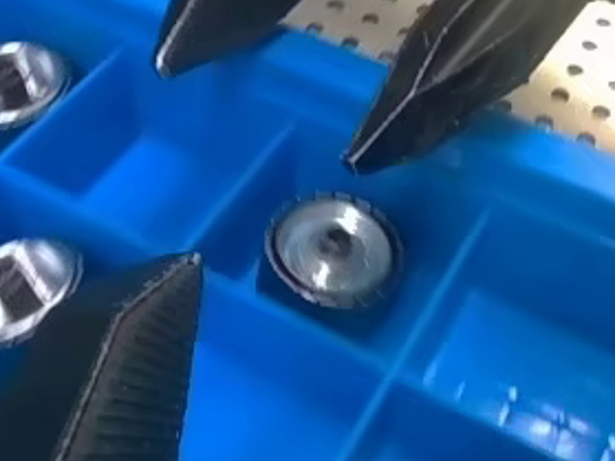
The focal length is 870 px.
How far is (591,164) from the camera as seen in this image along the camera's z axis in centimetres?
19.6

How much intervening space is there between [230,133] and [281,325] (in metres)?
0.067

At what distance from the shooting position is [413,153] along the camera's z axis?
0.170 metres

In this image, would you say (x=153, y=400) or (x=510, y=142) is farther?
(x=510, y=142)

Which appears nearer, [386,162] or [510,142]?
[386,162]

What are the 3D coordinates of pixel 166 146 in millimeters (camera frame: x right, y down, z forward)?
(-41, -25, 256)

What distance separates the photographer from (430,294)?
22.1cm

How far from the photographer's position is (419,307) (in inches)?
8.61

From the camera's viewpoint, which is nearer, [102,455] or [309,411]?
[102,455]

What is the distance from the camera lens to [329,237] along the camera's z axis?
21.6cm

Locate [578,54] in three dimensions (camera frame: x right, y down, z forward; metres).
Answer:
(0.101, -0.066, 0.317)

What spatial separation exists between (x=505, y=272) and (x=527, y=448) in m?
0.053

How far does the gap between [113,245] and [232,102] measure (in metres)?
0.050

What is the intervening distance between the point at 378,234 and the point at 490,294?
34mm

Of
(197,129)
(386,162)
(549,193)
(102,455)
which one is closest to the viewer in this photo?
(102,455)

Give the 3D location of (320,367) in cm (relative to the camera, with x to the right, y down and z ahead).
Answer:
(0.3, 3.1, 19.7)

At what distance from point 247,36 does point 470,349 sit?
3.71 inches

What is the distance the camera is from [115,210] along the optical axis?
24.4cm

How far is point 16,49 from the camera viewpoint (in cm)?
25.3

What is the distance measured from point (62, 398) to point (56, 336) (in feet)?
0.033

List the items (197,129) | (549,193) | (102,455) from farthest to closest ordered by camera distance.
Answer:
(197,129)
(549,193)
(102,455)

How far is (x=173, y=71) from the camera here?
19.7 cm

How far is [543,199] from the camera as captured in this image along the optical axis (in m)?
0.200
